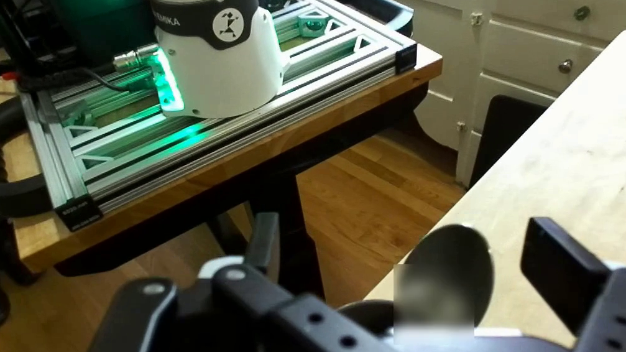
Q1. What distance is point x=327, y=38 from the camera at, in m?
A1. Looks like 0.681 meters.

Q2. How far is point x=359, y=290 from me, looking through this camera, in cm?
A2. About 143.7 centimeters.

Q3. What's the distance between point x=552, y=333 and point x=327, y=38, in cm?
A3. I'd say 48.9 centimeters.

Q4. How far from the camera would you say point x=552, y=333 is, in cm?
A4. Approximately 36.5 centimeters.

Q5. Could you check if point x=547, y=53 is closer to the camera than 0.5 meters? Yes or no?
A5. no

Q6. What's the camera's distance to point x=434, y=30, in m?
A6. Roughly 1.366 meters from the viewpoint.

